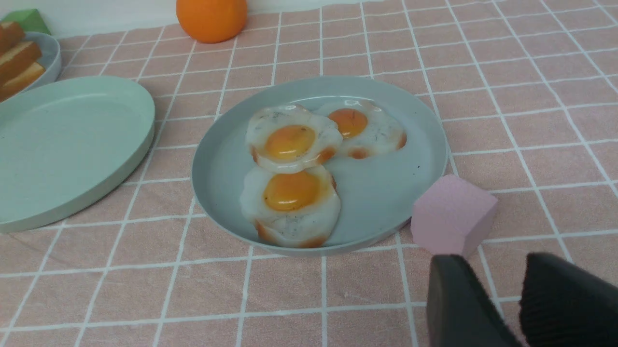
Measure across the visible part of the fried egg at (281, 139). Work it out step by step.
Actual size ~ 7.8 cm
Edge pixels: (245, 139), (342, 139)
Size in pixels = 342 - 245 = 97 px
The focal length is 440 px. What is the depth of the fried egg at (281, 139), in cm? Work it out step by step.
Distance from the camera = focal length * actual size / size in pixels = 440 * 7.8 / 97 = 35.4 cm
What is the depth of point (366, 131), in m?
0.346
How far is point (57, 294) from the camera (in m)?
0.281
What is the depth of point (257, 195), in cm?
30.9
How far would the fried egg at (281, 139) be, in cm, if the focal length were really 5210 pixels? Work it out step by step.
Distance from the camera = focal length * actual size / size in pixels = 5210 * 7.8 / 97 = 418.9 cm
